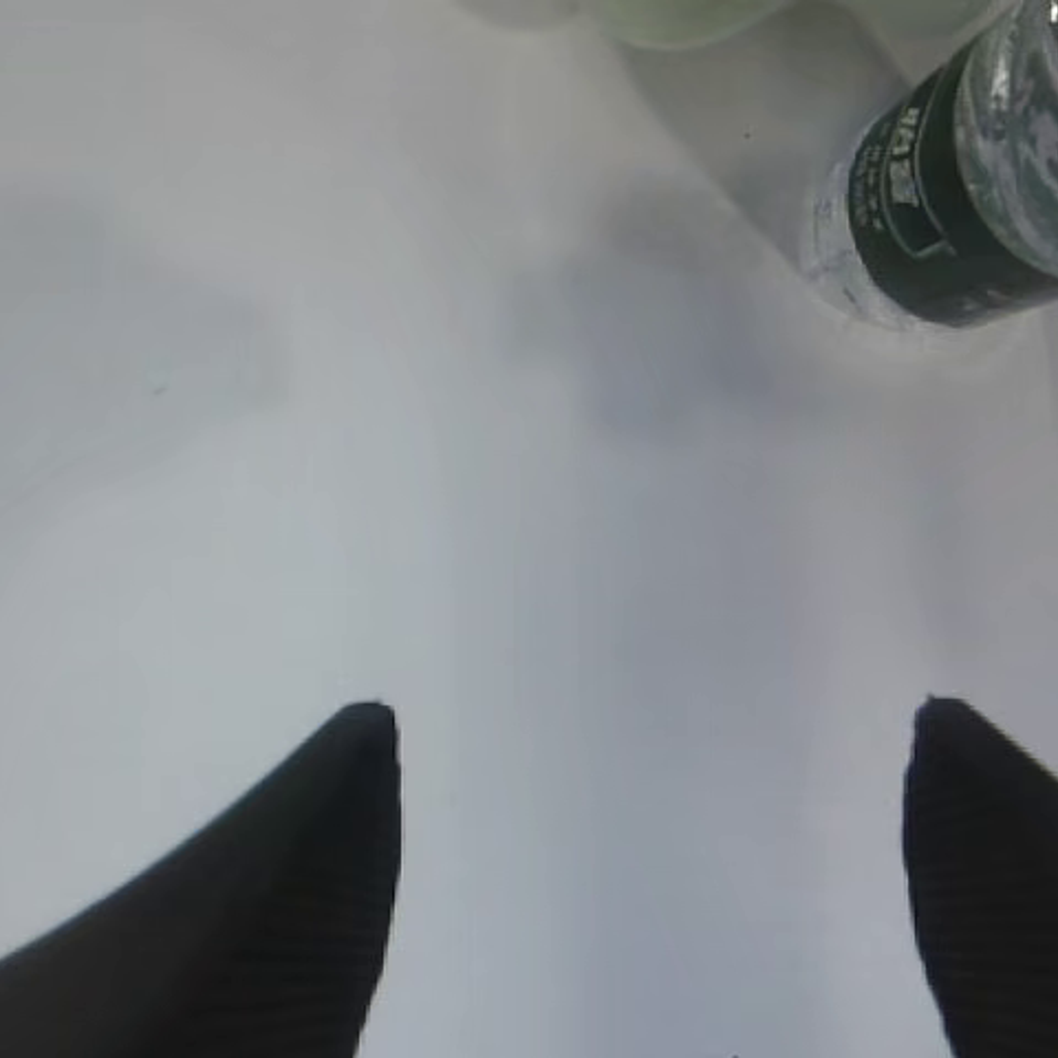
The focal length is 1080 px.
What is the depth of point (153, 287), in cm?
25.8
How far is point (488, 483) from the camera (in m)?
0.274
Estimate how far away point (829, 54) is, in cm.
29.7
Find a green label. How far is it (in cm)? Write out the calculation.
Position in the image: (926, 247)
Edges: (895, 110), (989, 317)
Size in the image = √((989 - 895)² + (317 - 110)²) = 227 px
Physical size ≈ 5.2 cm
Depth = focal length · physical size / size in the image = 1080 · 5.2 / 227 = 24.7 cm
